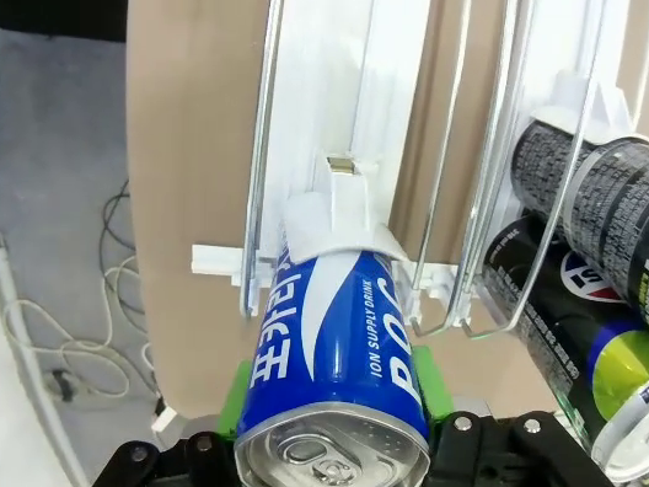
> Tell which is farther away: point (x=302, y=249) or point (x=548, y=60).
point (x=548, y=60)
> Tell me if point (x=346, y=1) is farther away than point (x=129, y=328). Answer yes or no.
no
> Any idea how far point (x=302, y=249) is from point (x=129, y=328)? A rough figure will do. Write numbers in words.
one hundred thirty-four centimetres
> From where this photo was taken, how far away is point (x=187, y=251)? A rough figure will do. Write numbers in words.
twenty-four centimetres
